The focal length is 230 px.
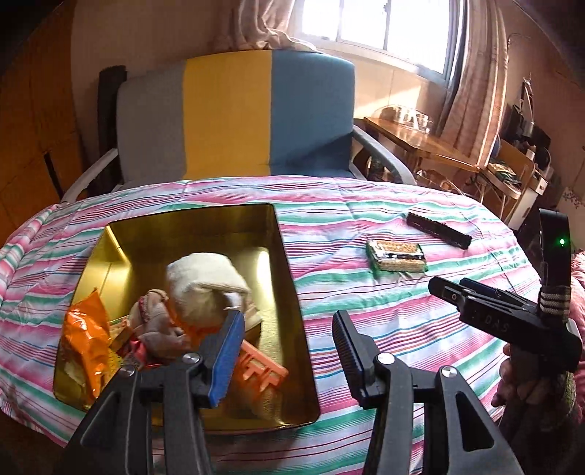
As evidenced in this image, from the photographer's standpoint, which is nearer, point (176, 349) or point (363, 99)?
point (176, 349)

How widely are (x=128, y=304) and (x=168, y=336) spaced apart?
0.116m

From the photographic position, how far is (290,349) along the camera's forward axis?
0.733 ft

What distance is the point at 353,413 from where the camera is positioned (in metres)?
0.175

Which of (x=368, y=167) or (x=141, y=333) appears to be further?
(x=368, y=167)

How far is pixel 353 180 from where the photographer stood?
0.506 m

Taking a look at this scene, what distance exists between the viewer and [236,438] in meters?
0.153

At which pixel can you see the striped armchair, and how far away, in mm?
[234,113], 782 mm

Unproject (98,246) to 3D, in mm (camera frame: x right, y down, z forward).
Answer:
(-277, -14, 243)

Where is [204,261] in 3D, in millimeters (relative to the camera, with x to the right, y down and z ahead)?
(-69, 5, 179)

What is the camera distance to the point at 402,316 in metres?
0.258

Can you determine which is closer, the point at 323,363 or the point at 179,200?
the point at 323,363

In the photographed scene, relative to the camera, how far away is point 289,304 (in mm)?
238

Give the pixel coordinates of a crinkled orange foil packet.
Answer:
(85, 335)

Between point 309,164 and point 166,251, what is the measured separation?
81.8cm

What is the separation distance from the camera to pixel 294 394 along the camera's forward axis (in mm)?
190

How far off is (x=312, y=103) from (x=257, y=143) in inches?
11.59

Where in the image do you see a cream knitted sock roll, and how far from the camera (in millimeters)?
(205, 288), 151 millimeters

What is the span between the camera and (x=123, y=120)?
0.700 m

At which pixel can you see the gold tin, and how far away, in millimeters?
[275,268], 299 millimeters

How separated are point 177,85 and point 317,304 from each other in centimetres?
101.8
